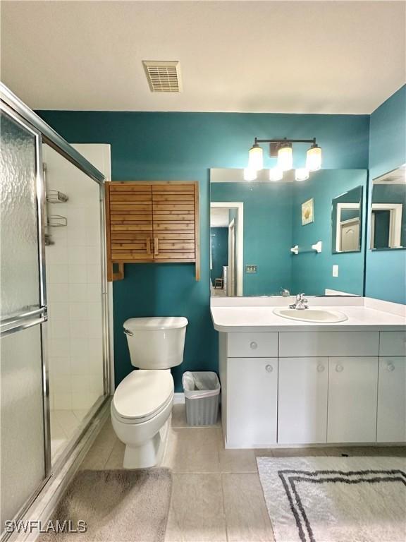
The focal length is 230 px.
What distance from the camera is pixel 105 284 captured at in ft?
6.15

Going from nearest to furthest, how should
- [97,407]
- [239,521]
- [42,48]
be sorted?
[239,521] → [42,48] → [97,407]

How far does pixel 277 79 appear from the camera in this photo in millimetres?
1484

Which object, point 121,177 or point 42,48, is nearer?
point 42,48

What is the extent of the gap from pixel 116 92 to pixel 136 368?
81.6 inches

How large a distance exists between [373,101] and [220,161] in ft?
3.89

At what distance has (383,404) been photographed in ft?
4.64

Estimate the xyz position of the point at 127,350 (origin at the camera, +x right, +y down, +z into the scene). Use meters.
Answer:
(-0.62, 0.66, 1.91)

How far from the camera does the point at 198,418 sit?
65.4 inches

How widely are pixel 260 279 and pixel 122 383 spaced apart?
4.06ft

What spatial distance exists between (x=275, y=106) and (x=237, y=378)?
77.0 inches

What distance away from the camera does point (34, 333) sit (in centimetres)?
113

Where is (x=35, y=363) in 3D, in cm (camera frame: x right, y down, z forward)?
(-83, 46, 114)

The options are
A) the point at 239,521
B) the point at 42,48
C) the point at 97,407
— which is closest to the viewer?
the point at 239,521

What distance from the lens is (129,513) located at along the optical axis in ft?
3.56

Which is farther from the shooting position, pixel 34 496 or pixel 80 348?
pixel 80 348

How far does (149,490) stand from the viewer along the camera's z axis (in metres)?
1.18

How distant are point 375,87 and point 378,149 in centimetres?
41

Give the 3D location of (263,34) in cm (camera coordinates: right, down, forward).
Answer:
(31, -123, 120)

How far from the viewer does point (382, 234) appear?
170 centimetres

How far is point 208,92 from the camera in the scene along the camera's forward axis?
5.21ft

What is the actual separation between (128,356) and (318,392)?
1409mm
